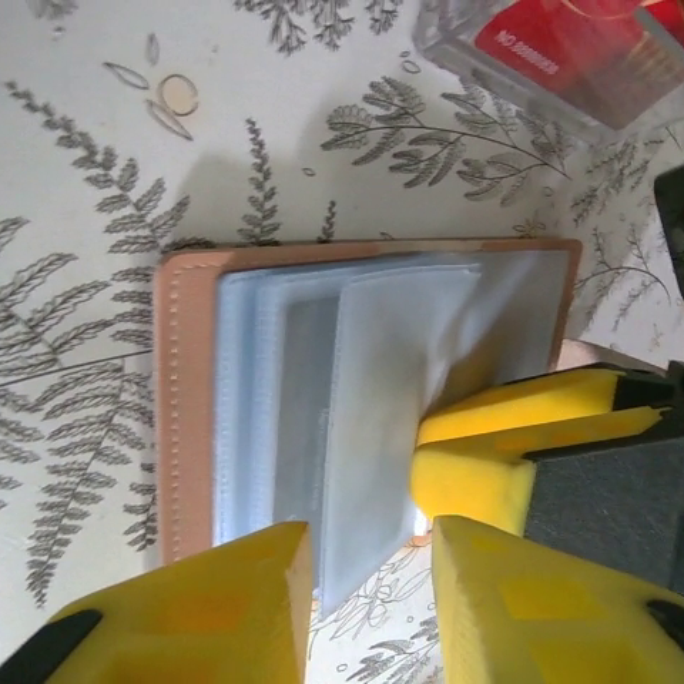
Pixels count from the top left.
Input: How far apart are the fingertips and the red credit cards at (586, 50)?
(A) 13.9 centimetres
(B) 27.5 centimetres
Output: A
Input: How far apart are the fingertips and the card holder at (187, 413)?
(A) 2.9 centimetres
(B) 5.3 centimetres
Output: B
